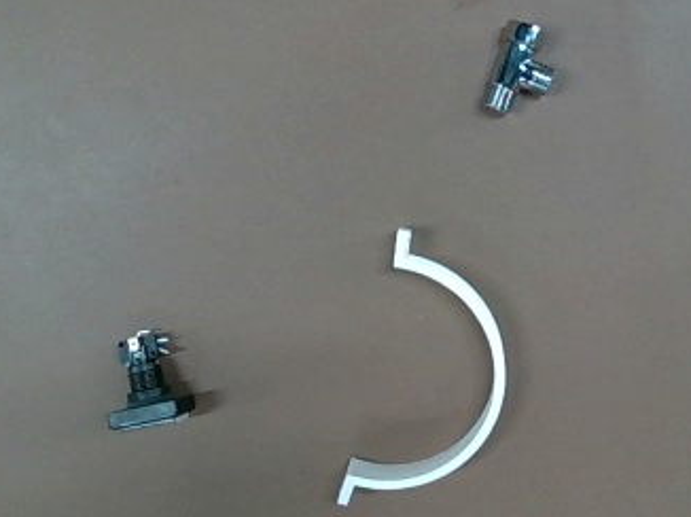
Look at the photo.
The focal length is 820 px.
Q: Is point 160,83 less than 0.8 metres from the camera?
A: Yes.
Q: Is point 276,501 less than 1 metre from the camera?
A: Yes.
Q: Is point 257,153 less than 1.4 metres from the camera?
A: Yes.
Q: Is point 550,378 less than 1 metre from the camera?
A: Yes.
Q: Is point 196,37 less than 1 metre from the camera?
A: Yes.
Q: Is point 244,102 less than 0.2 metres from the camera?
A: No.
